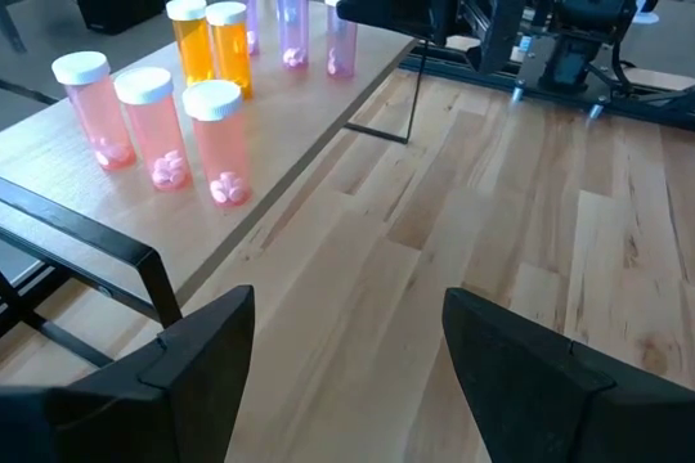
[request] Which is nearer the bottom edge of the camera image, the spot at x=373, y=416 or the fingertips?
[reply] the spot at x=373, y=416
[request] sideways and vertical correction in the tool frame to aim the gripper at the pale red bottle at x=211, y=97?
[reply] left: 5.9 centimeters / up: 5.0 centimeters
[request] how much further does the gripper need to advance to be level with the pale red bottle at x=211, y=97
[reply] 10.0 centimeters
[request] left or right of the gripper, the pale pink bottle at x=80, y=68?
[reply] left
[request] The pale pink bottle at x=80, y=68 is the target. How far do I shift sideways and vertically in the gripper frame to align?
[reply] left: 13.2 centimeters / up: 6.3 centimeters
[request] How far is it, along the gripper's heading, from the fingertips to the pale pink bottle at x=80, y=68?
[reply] 12.9 centimeters
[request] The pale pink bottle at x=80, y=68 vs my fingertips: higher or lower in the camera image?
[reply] higher
